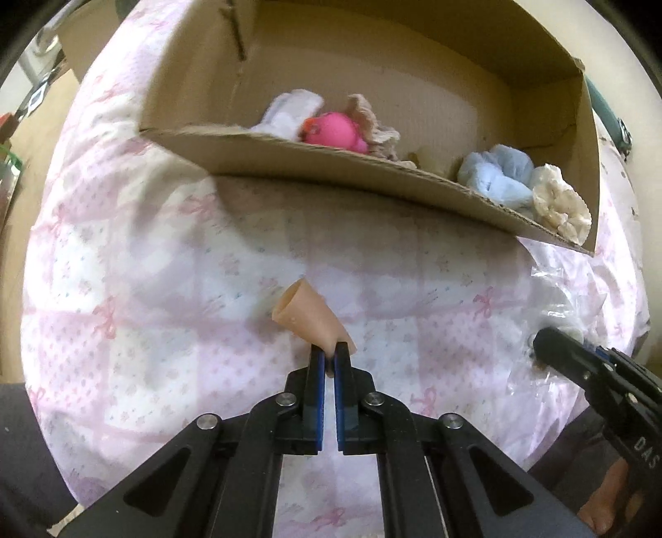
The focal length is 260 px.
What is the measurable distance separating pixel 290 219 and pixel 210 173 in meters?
0.060

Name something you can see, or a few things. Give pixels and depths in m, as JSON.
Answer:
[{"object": "tan soft tube", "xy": [309, 316], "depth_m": 0.115}, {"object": "box", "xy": [372, 169], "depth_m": 0.083}]

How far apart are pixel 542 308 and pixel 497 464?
0.651 feet

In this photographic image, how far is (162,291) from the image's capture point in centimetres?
11.3

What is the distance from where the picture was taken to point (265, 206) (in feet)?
0.446

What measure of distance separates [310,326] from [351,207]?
75 millimetres

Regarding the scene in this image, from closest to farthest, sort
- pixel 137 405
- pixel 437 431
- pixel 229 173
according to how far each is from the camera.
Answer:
pixel 437 431, pixel 137 405, pixel 229 173

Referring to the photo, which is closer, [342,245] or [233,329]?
[233,329]

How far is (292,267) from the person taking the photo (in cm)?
13.4

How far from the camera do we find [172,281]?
0.115m

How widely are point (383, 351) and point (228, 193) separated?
0.423 ft

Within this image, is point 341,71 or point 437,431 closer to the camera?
point 437,431

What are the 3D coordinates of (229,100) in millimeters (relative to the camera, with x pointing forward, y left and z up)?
(133, 68, 124)

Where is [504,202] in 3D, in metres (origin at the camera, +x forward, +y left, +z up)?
(0.134, -0.117, 0.052)

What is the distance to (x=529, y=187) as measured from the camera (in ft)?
0.467

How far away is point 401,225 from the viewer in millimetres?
153

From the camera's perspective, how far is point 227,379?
0.118m

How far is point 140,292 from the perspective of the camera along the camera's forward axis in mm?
110
